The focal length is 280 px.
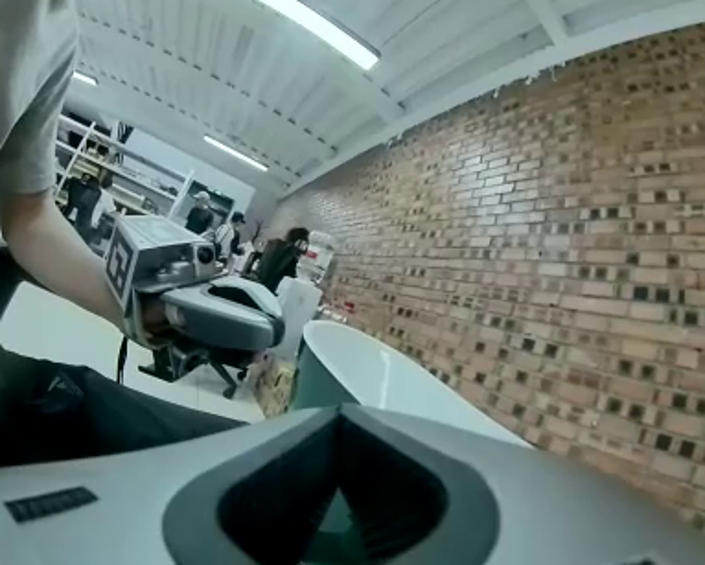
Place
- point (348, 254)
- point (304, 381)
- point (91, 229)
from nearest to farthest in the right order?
1. point (304, 381)
2. point (348, 254)
3. point (91, 229)

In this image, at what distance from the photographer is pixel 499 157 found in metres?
1.367

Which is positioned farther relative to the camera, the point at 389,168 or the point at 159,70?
the point at 159,70

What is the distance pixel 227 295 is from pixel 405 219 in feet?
5.822

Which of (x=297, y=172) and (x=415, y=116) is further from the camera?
(x=297, y=172)

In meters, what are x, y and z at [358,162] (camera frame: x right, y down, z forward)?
(0.073, -1.364, 3.005)

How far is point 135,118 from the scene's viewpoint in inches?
154.26

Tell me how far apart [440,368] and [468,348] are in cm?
16.3

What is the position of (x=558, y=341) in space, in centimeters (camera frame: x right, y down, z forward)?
(72.6, 21.1, 85.6)

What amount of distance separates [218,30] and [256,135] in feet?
6.526

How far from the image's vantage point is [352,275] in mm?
2185

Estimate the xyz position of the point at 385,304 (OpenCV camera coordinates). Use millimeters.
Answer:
(207, 138, 1723)

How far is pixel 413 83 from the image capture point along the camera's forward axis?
7.512 ft

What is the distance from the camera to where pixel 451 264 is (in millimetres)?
1411

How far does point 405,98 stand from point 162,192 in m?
4.205

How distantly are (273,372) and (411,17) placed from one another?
107.84 inches

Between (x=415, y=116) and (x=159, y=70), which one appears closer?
(x=415, y=116)

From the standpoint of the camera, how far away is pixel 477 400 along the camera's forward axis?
1.026 m

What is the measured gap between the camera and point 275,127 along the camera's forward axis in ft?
12.449

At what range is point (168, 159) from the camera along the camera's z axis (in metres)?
4.367

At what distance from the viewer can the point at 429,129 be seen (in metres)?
2.043

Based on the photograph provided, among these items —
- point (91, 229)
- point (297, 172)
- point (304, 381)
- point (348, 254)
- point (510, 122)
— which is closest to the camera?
point (304, 381)

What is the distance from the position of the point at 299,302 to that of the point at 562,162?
1880 millimetres
